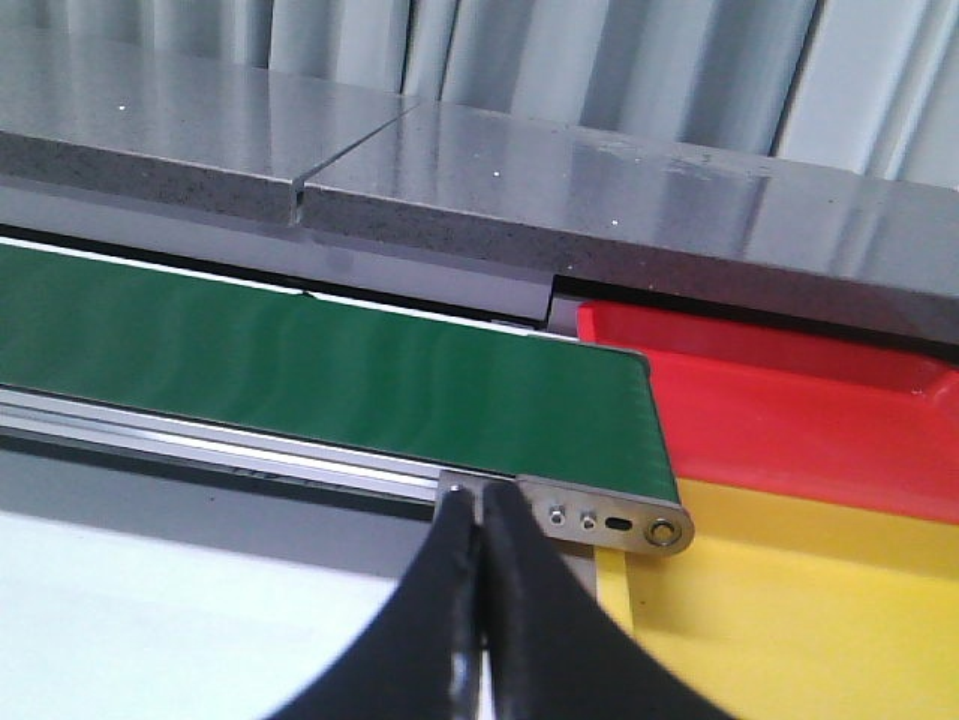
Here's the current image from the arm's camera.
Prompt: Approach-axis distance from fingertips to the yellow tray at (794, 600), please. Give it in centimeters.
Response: About 20.6 cm

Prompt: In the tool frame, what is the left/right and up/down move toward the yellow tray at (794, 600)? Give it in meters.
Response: Right 0.160 m / down 0.183 m

